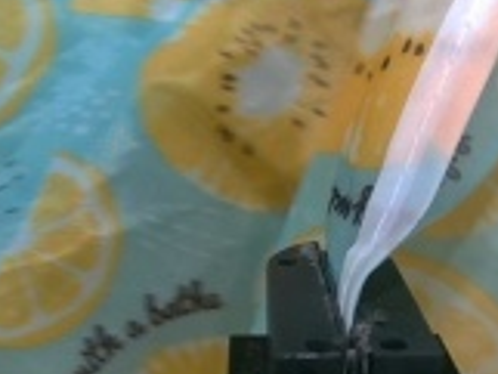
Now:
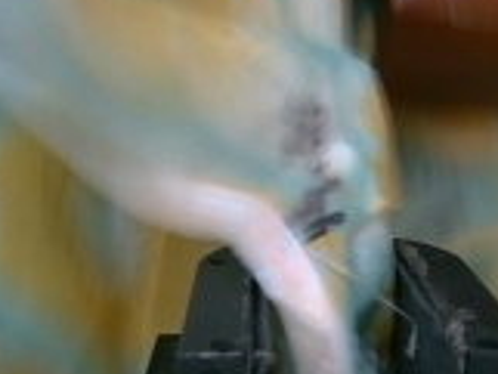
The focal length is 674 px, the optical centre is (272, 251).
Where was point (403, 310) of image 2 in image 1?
on the gripper
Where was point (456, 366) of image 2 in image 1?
on the gripper
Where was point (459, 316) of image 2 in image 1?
on the gripper
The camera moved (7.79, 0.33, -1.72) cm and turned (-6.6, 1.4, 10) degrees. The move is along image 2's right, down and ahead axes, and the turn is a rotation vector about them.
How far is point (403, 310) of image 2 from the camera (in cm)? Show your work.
Match in image 1: it moves with the camera, so can't triangulate
Depth ≈ 9.3 cm
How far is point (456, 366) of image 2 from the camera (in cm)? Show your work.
Match in image 1: it moves with the camera, so can't triangulate
Depth ≈ 7.7 cm
